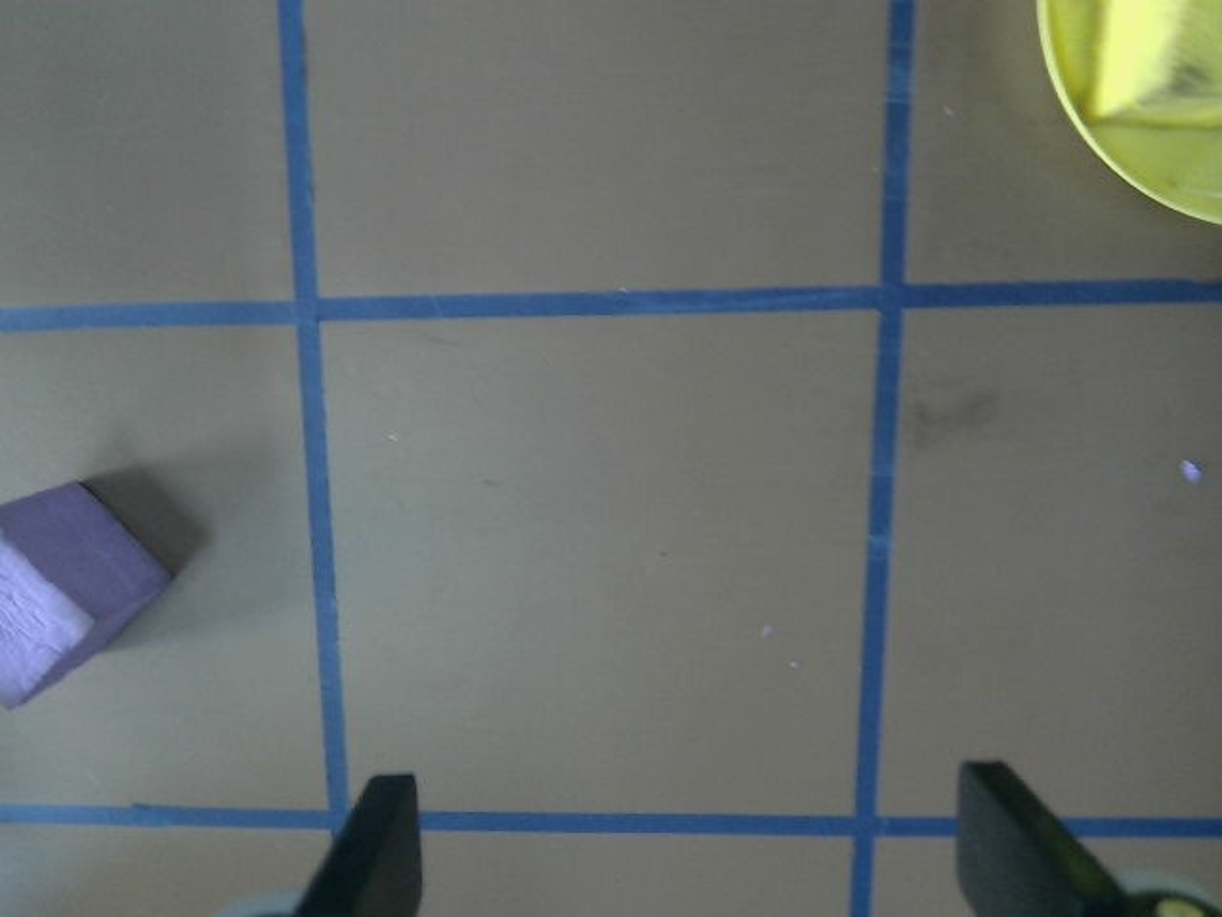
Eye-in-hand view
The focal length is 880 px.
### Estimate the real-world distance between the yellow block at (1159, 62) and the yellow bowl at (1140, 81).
They're about 1.2 cm apart.

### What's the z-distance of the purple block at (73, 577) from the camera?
Roughly 35.4 cm.

